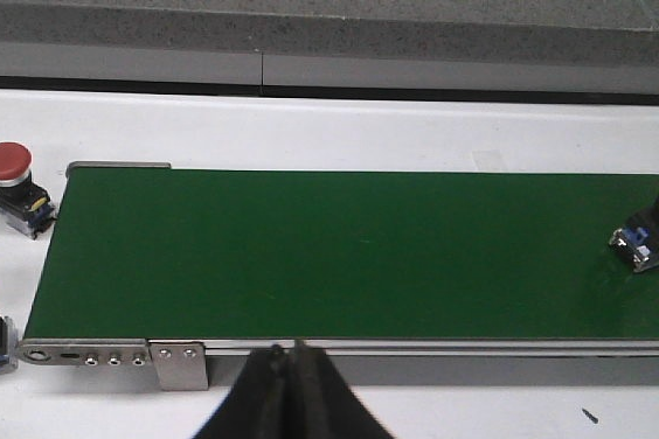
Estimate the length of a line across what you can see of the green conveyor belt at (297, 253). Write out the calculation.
Actual span ~ 39.3 cm
Endpoints: (49, 253), (611, 254)
Apparent span = sqrt((611 - 49)**2 + (254 - 253)**2) = 562 px
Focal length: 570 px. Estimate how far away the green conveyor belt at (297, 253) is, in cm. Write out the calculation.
Depth = focal length * actual span / apparent span = 570 * 39.3 / 562 = 39.9 cm
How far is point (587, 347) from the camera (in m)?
0.372
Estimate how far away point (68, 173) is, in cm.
43.7
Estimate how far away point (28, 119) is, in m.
0.566
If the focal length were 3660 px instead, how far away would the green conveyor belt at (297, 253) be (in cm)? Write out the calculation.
Depth = focal length * actual span / apparent span = 3660 * 39.3 / 562 = 255.9 cm
